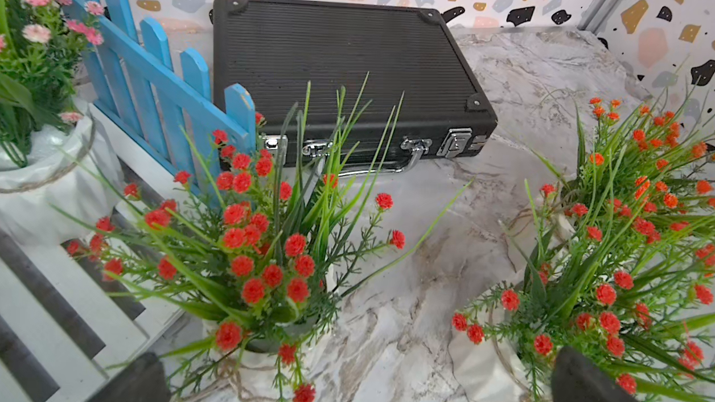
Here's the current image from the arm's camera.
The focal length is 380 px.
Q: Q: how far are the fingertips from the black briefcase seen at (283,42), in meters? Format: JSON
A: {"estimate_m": 0.360}
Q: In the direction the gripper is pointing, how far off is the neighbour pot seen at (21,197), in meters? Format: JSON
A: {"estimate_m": 0.142}
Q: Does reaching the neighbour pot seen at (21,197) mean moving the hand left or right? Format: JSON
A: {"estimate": "left"}
